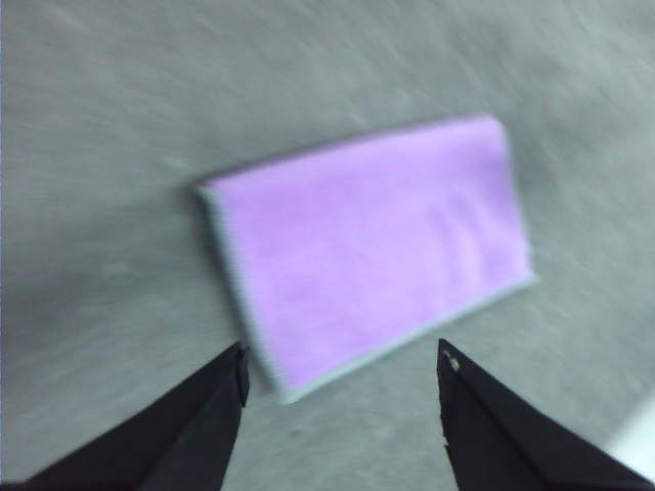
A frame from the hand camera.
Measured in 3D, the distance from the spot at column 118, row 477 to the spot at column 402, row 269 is 10 inches.
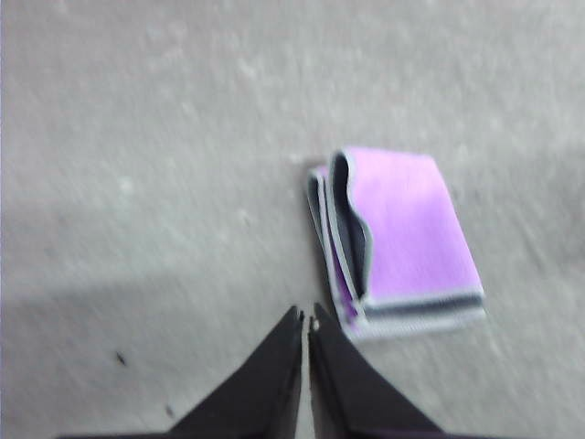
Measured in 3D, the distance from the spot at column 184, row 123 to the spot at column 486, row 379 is 11 inches.
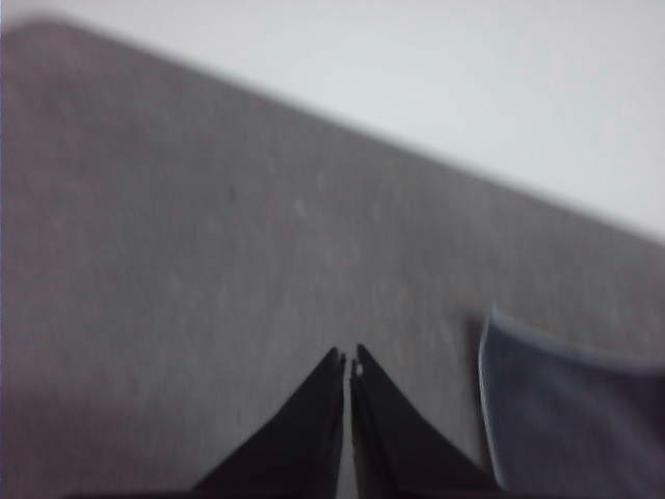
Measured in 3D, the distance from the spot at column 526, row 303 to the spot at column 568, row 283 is 4 inches.
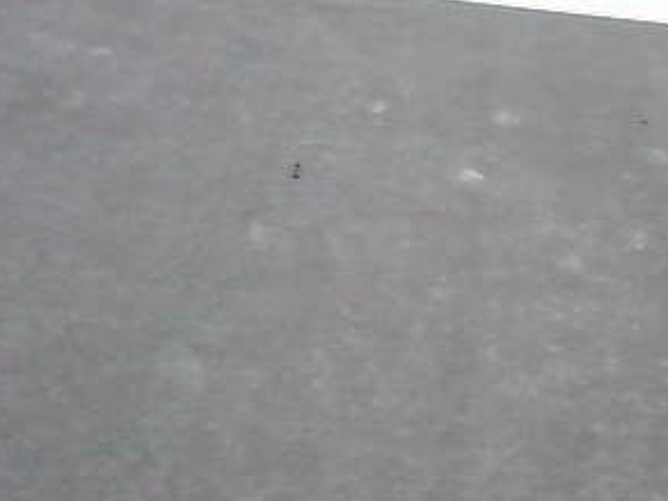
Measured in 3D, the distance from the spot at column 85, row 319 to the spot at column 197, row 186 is 4 inches.
